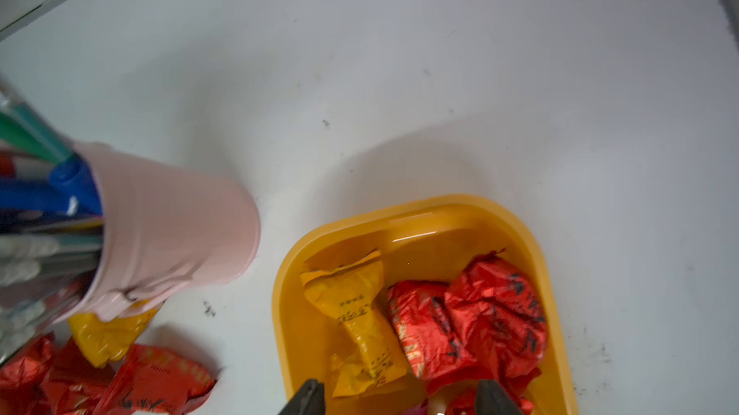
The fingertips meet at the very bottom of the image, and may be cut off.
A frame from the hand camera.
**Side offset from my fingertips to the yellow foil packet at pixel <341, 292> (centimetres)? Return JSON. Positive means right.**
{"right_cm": -3.4}

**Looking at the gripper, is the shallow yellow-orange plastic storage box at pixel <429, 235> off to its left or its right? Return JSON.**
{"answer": "right"}

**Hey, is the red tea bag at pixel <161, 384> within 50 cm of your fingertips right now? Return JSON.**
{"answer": true}

